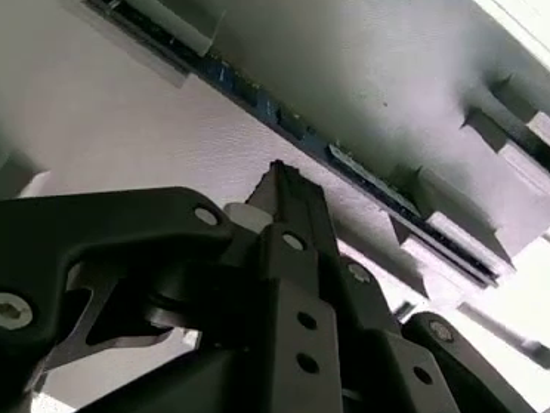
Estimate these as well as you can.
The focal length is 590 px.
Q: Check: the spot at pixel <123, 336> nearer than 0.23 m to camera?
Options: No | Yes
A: Yes
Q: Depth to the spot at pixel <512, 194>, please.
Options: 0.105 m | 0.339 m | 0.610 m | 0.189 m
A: 0.189 m
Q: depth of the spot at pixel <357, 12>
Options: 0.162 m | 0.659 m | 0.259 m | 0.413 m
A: 0.162 m
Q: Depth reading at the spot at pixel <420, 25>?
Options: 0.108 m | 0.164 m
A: 0.164 m
